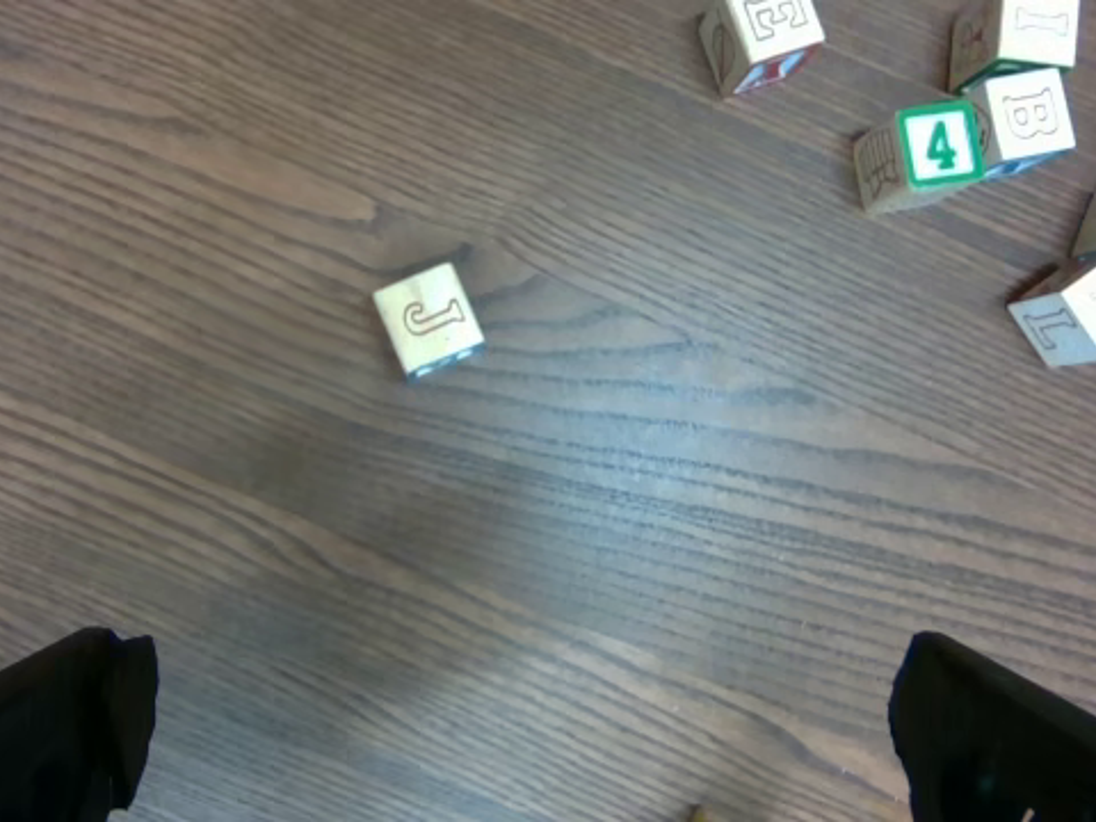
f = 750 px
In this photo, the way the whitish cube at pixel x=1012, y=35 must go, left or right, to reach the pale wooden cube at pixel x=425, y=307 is left.
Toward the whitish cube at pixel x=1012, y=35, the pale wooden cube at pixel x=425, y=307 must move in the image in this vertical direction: up.
